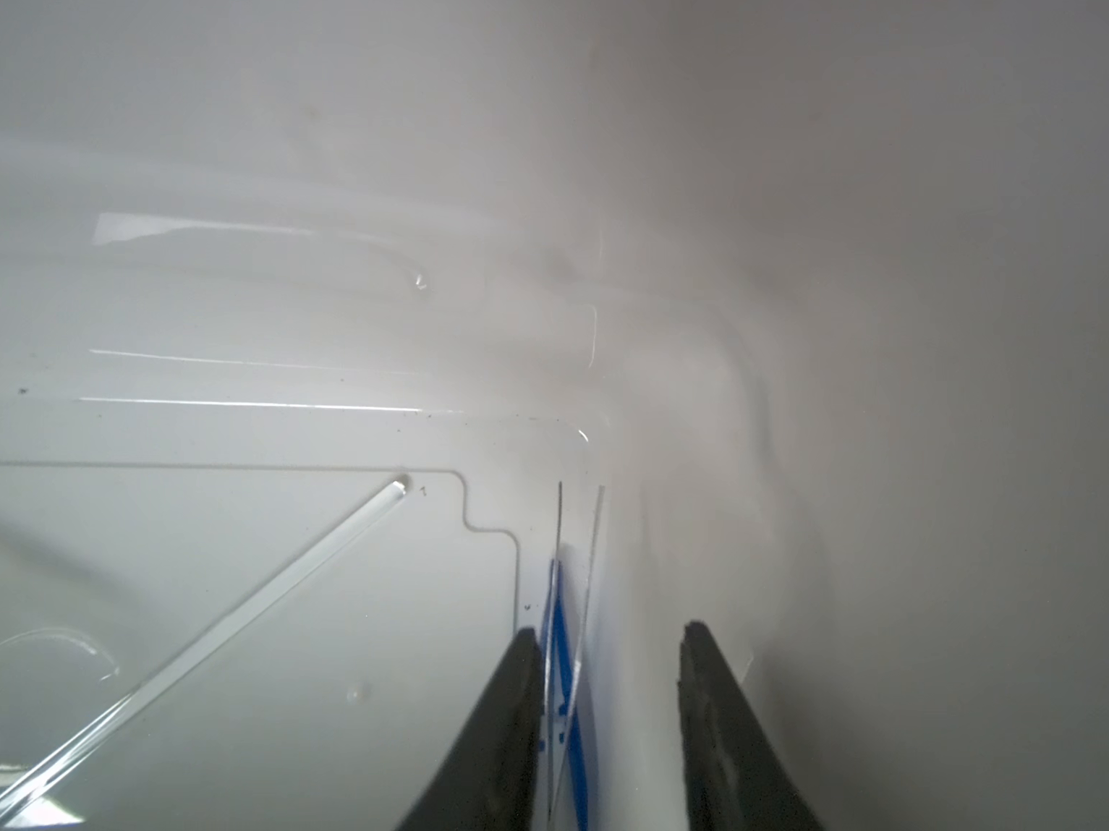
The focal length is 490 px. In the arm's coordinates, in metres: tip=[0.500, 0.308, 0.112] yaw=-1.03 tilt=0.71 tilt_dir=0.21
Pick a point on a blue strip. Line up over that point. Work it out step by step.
Blue strip: at (558, 631)
Spot straight below the gripper: (531, 576)
Gap right in the picture ≈ 0.010 m
Gap up in the picture ≈ -0.018 m
Picture right, in the arm's axes = (cos(yaw), sin(yaw)) = (cos(-1.03), sin(-1.03)) = (0.515, -0.857)
Picture up, in the arm's axes = (-sin(yaw), cos(yaw)) = (0.857, 0.515)
Move = gap right × picture right + gap up × picture up = 0.010 × (0.515, -0.857) + (-0.018) × (0.857, 0.515) = (-0.010, -0.018) m
New position = tip + move = (0.500, 0.308) + (-0.010, -0.018) = (0.490, 0.290) m
Length of the move = √((-0.010)² + (-0.018)²) = 0.021 m
Lined up before the move (within 0.02 m)? 0.021 ≥ 0.02, so no
